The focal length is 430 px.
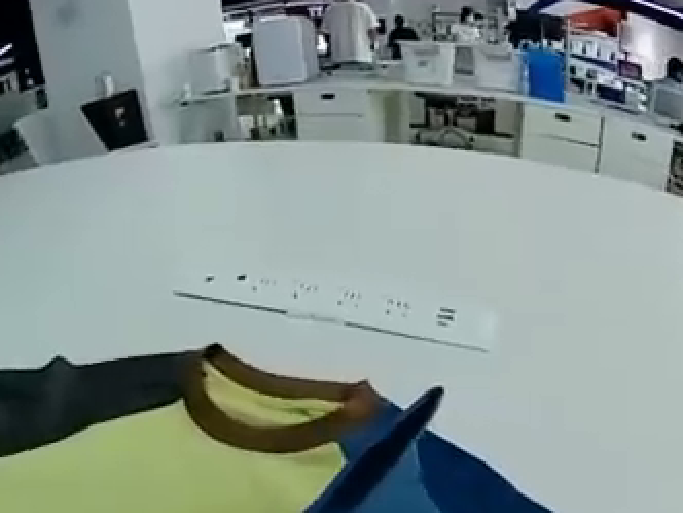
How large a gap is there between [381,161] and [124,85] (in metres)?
2.302

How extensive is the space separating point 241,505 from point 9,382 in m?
0.259

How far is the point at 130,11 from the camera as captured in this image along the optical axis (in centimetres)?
212.6

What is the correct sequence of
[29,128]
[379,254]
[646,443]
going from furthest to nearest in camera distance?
[29,128] → [379,254] → [646,443]

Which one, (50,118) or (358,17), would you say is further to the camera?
(358,17)

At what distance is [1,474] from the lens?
20.3 cm

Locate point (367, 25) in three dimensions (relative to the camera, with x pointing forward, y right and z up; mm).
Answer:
(3920, 325, 2323)

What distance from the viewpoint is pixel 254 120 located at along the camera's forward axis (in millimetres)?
3307

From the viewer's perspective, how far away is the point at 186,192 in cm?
70.2

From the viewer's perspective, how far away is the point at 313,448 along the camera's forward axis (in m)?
0.239

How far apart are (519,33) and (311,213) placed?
5.727 m

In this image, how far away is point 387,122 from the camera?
253.4 centimetres

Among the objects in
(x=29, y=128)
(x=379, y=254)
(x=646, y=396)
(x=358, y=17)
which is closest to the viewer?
(x=646, y=396)

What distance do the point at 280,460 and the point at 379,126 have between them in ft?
7.554

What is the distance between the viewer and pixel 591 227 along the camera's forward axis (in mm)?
532

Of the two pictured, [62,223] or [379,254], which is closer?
[379,254]

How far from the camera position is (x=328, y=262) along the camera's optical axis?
44.9 centimetres

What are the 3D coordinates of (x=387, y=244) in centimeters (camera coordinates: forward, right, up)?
(48.1, 5.1, 1.4)

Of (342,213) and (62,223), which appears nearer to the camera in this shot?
(342,213)

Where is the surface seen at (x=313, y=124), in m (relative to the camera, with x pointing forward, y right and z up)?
(2.242, -0.130, 0.706)

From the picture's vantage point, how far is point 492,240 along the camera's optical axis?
0.490m

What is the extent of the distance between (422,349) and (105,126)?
2.536 metres

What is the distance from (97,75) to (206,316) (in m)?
2.762
